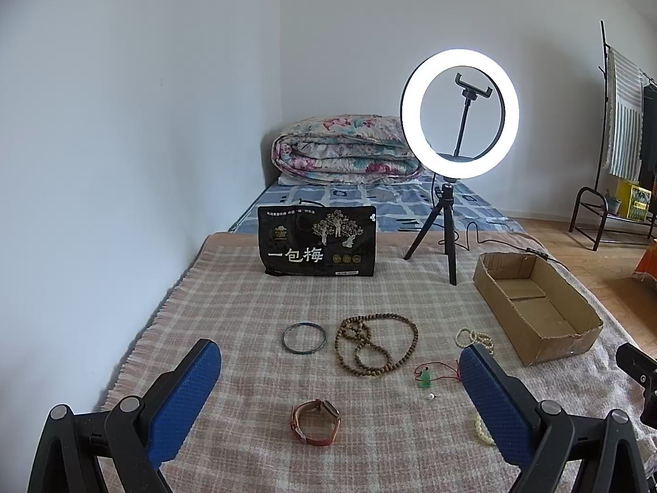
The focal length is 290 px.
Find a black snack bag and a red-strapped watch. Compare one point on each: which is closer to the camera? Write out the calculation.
Black snack bag: at (318, 241), depth ≈ 57.6 cm
Red-strapped watch: at (316, 403), depth ≈ 32.1 cm
Comparison: 32.1 < 57.6
Answer: red-strapped watch
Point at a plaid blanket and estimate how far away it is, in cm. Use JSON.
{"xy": [408, 482], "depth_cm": 23.5}
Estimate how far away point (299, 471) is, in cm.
25.2
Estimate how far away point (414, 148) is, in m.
0.480
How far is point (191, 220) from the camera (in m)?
0.652
